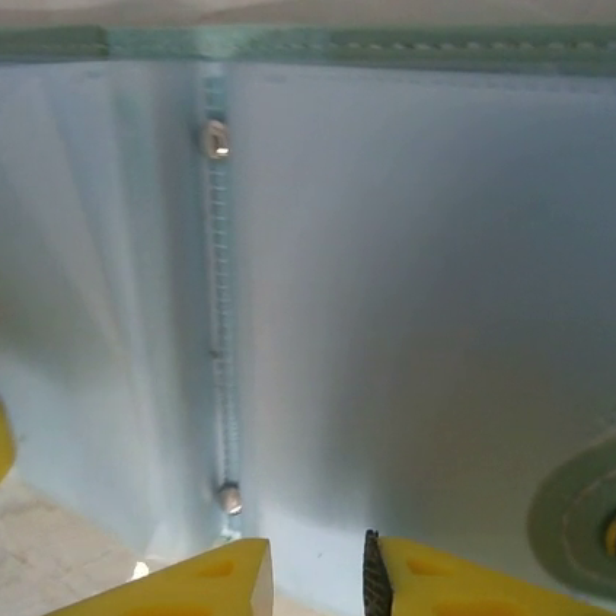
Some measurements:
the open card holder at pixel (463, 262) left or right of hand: right
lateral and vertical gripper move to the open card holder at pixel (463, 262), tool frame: right by 1.9 cm and up by 4.9 cm
